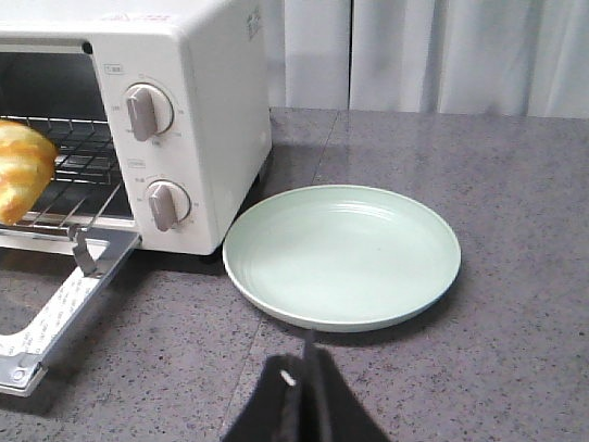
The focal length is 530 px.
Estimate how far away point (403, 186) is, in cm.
57.6
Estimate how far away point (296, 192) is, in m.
0.520
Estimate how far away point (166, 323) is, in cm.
41.7
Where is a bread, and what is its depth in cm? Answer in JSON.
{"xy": [0, 162], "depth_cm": 40.3}
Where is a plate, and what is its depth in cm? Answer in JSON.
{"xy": [328, 257], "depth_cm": 47.0}
